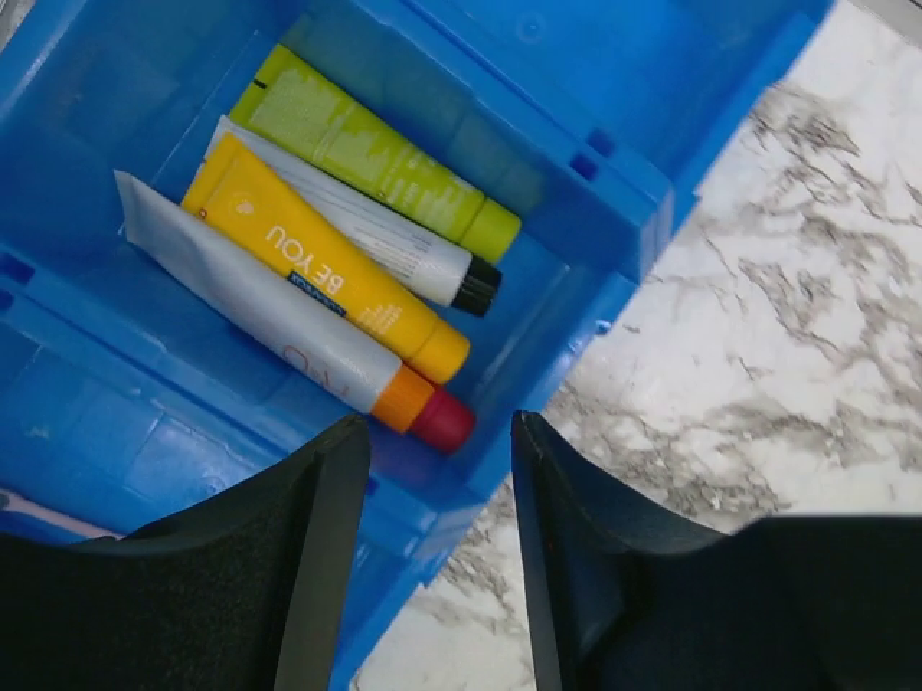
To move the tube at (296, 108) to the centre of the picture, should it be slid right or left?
right
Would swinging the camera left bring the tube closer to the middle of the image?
yes
